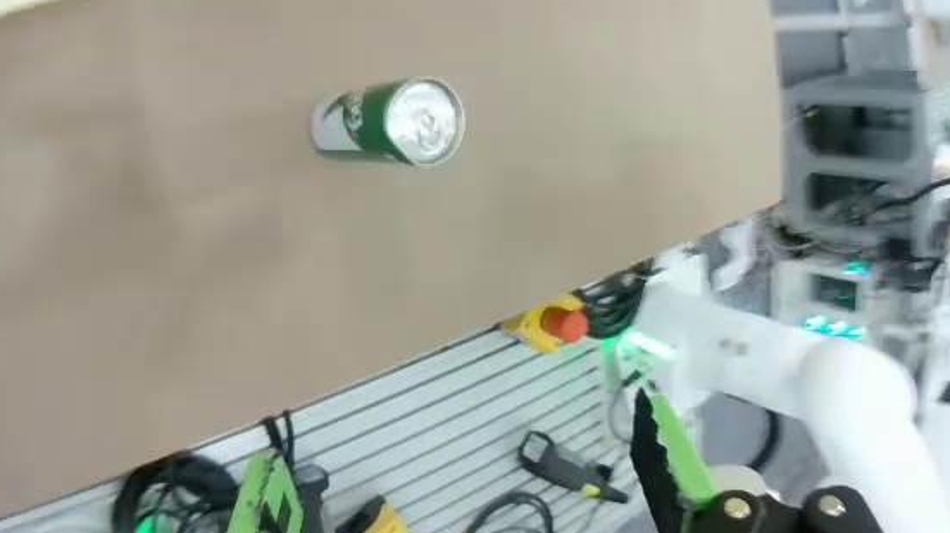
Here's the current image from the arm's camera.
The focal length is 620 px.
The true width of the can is 0.044 m.
